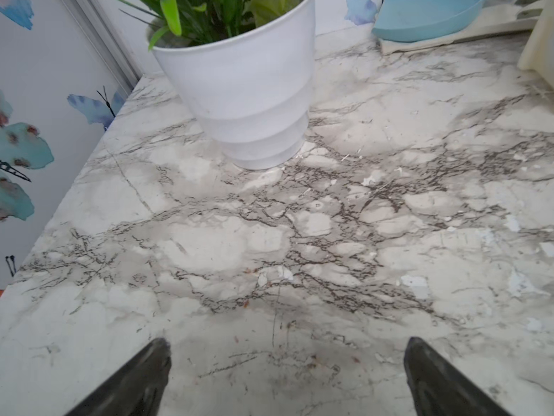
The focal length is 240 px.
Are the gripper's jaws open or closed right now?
The gripper is open, with a wide gap between its two dark fingers.
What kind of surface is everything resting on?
A white and grey marble-patterned tabletop
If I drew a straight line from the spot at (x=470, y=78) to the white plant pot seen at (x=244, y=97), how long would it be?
That's roughly 25.8 centimeters.
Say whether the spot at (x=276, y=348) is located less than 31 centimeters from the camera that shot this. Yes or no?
Yes
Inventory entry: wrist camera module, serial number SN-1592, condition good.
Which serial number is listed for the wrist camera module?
The serial number listed is SN-1592.
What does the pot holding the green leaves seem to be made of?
Smooth white plastic, by the look of it
